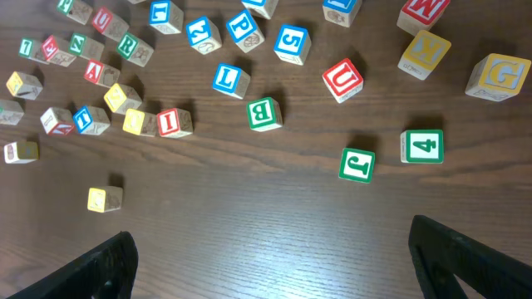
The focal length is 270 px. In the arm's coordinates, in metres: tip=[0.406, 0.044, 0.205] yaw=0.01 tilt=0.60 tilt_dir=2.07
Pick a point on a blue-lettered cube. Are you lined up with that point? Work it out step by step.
Blue-lettered cube: at (202, 29)
Spot straight below the gripper: (323, 198)
Gap right in the image ~ -0.136 m
Gap up in the image ~ 0.198 m
Image right, in the arm's axes = (cos(yaw), sin(yaw)) = (cos(0.01), sin(0.01)) = (1.000, 0.010)
Image up, in the arm's axes = (-sin(yaw), cos(yaw)) = (-0.010, 1.000)
Move = gap right * image right + gap up * image up = -0.136 * (1.000, 0.010) + 0.198 * (-0.010, 1.000) = (-0.138, 0.197) m
New position = tip + move = (0.406, 0.044) + (-0.138, 0.197) = (0.268, 0.241) m
Length of the move = sqrt((-0.138)**2 + 0.197**2) = 0.241 m
Lined up (within 0.02 m)? 0.241 >= 0.02, so no
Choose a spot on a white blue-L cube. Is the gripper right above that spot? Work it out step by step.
White blue-L cube: at (231, 80)
Spot straight below the gripper: (323, 198)
Gap right in the image ~ -0.098 m
Gap up in the image ~ 0.132 m
Image right, in the arm's axes = (cos(yaw), sin(yaw)) = (cos(0.01), sin(0.01)) = (1.000, 0.010)
Image up, in the arm's axes = (-sin(yaw), cos(yaw)) = (-0.010, 1.000)
Move = gap right * image right + gap up * image up = -0.098 * (1.000, 0.010) + 0.132 * (-0.010, 1.000) = (-0.099, 0.131) m
New position = tip + move = (0.406, 0.044) + (-0.099, 0.131) = (0.307, 0.175) m
Length of the move = sqrt((-0.099)**2 + 0.131**2) = 0.164 m
Lined up (within 0.02 m)? 0.164 >= 0.02, so no
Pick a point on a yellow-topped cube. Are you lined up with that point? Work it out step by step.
Yellow-topped cube: at (426, 52)
Spot straight below the gripper: (323, 198)
Gap right in the image ~ 0.098 m
Gap up in the image ~ 0.138 m
Image right, in the arm's axes = (cos(yaw), sin(yaw)) = (cos(0.01), sin(0.01)) = (1.000, 0.010)
Image up, in the arm's axes = (-sin(yaw), cos(yaw)) = (-0.010, 1.000)
Move = gap right * image right + gap up * image up = 0.098 * (1.000, 0.010) + 0.138 * (-0.010, 1.000) = (0.097, 0.139) m
New position = tip + move = (0.406, 0.044) + (0.097, 0.139) = (0.503, 0.183) m
Length of the move = sqrt(0.097**2 + 0.139**2) = 0.169 m
Lined up (within 0.02 m)? 0.169 >= 0.02, so no
